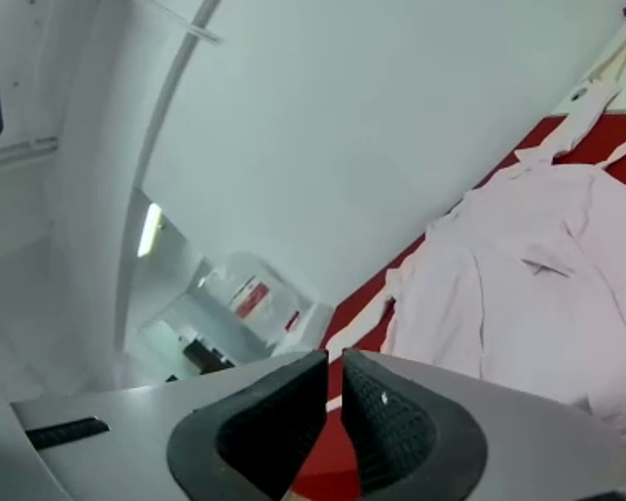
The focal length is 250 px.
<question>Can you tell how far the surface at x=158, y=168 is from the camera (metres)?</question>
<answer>1.304 m</answer>
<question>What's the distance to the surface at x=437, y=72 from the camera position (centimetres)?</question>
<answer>66.6 cm</answer>
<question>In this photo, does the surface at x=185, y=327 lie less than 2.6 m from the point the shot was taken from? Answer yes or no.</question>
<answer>no</answer>
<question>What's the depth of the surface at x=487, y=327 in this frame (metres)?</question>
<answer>0.349 m</answer>
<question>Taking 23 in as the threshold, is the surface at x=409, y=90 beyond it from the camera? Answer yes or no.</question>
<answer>yes</answer>
